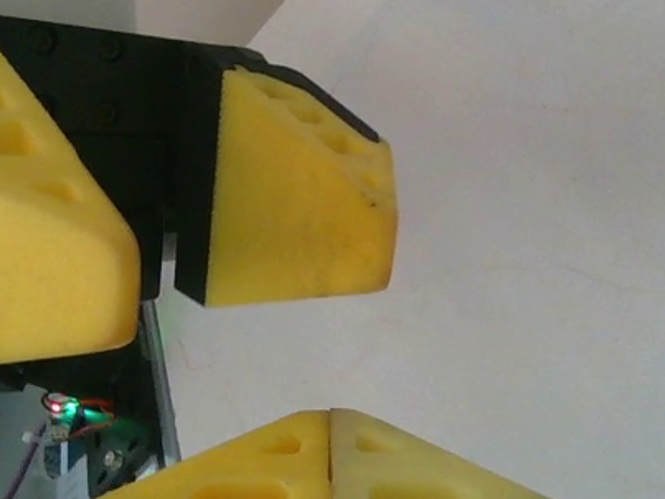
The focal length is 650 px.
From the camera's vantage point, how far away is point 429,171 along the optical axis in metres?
0.37

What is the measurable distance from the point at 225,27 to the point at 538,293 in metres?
0.52

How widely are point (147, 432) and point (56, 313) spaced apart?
39.0 centimetres

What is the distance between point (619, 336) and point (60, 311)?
229 mm

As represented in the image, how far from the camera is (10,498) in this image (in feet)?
1.67

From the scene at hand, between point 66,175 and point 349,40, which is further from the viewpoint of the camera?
point 349,40

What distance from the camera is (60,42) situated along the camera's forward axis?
5.41 inches

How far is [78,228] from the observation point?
0.244 ft

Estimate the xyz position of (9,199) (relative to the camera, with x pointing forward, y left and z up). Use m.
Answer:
(0.073, 0.037, 0.006)

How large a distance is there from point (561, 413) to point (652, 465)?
38mm

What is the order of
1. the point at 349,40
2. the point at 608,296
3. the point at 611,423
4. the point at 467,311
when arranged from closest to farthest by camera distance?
the point at 611,423 → the point at 608,296 → the point at 467,311 → the point at 349,40

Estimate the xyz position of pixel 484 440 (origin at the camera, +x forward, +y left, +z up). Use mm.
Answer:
(274, -63, -78)

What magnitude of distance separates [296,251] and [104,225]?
59mm

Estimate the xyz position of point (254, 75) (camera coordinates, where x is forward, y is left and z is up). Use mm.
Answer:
(147, 18, 40)

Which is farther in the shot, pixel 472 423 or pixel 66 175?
pixel 472 423

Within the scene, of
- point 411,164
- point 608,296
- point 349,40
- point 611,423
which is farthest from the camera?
point 349,40

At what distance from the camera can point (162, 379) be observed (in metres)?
0.47

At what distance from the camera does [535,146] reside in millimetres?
325

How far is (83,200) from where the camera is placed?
0.08 meters

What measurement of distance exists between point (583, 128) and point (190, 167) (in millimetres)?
220

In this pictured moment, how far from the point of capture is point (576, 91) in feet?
1.06

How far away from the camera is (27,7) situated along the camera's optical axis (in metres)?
0.14

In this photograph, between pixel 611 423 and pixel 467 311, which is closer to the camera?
pixel 611 423
